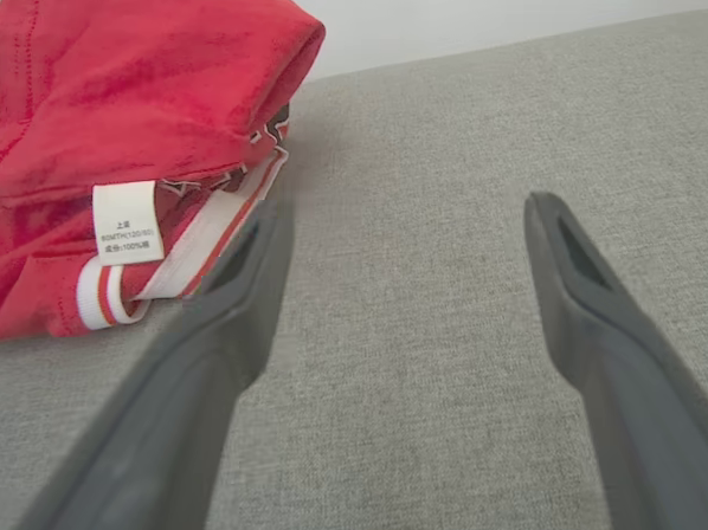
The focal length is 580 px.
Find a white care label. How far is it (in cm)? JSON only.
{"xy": [126, 225], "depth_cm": 22.9}
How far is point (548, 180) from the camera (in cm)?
28.4
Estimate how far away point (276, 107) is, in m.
0.263
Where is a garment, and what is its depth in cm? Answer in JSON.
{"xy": [152, 56], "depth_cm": 24.9}
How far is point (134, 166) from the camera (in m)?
0.232
